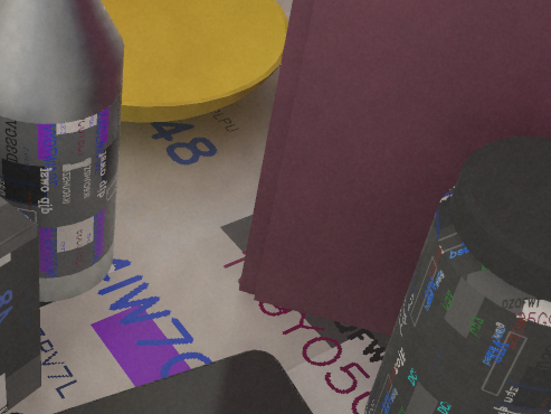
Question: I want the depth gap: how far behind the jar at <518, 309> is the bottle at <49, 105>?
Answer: 5.5 centimetres

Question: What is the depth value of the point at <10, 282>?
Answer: 30.8 centimetres

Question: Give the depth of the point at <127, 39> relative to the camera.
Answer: 55.8 centimetres

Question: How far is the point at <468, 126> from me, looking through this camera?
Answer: 33.6 centimetres

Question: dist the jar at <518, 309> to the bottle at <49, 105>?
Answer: 17.7 centimetres

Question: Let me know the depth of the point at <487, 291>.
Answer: 27.7 centimetres

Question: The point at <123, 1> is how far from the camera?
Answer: 57.7 centimetres

